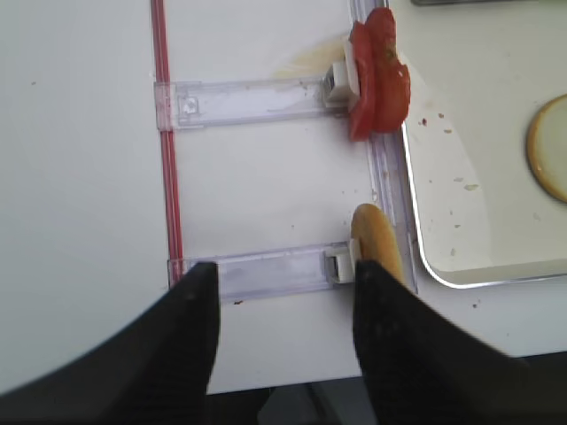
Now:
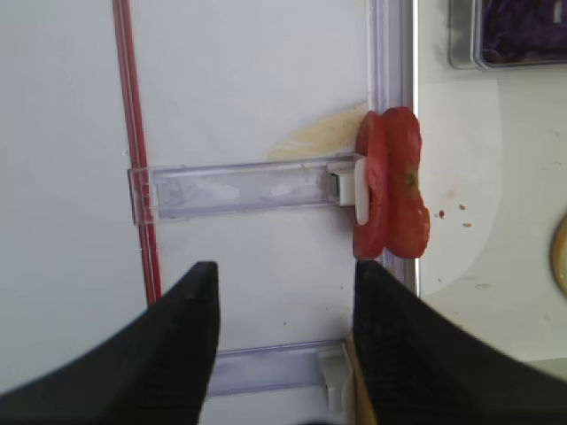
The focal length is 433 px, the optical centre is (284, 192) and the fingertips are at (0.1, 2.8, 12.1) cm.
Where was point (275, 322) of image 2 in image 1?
[283, 225]
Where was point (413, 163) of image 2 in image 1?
[390, 39]
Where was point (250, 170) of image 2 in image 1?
[257, 85]
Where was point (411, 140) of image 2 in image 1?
[387, 22]
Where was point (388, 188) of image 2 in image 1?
[373, 63]
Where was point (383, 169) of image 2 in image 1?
[368, 51]
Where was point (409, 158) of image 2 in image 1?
[387, 35]
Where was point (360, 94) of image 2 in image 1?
[344, 27]
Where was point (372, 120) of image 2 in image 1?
[355, 22]
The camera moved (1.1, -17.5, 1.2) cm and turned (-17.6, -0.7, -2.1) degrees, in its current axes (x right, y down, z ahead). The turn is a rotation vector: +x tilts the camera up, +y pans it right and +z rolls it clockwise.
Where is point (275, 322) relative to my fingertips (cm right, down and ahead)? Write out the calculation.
Same point in image 1: (283, 225)
Lens distortion: small
Without the rotation = (283, 225) rotated by (17.6, 0.7, 2.1) degrees = (290, 90)
Disparity in y = 90 − 322 = -232 px
Pixels from centre = 90 − 192 = -102 px
Depth = (focal length × move down − pixels from centre × move ahead) / disparity = (433 × (-17.5) − (-102) × 1.2) / (-232) = (-7577.5 − (-122.4)) / (-232) = -7455.1 / (-232) = 32.1 cm
Right of the camera = (x − centre x) × depth / focal length = (275 − 284) × 32.1 / 433 = -0.7 cm
Down from the camera = (y − centre y) × depth / focal length = (322 − 192) × 32.1 / 433 = 9.6 cm
From the fingertips = (right, down, depth) − fingertips = (-0.7, 9.6, 32.1) − (0.1, 2.8, 12.1) = (-0.8, 6.8, 20.0) cm
Would closing now pinch that exact spot? no
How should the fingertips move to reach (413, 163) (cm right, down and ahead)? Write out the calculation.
Same point in image 1: (390, 39)
Lens distortion: small
Without the rotation = (390, 39) rotated by (17.6, 0.7, 2.1) degrees = (425, -131)
Disparity in y = -131 − 163 = -294 px
Pixels from centre = -131 − 192 = -323 px
Depth = (focal length × move down − pixels from centre × move ahead) / disparity = (433 × (-17.5) − (-323) × 1.2) / (-294) = (-7577.5 − (-387.6)) / (-294) = -7189.9 / (-294) = 24.5 cm
Right of the camera = (x − centre x) × depth / focal length = (413 − 284) × 24.5 / 433 = 7.3 cm
Down from the camera = (y − centre y) × depth / focal length = (163 − 192) × 24.5 / 433 = -1.6 cm
From the fingertips = (right, down, depth) − fingertips = (7.3, -1.6, 24.5) − (0.1, 2.8, 12.1) = (7.2, -4.4, 12.4) cm
Would closing now pinch that exact spot? no
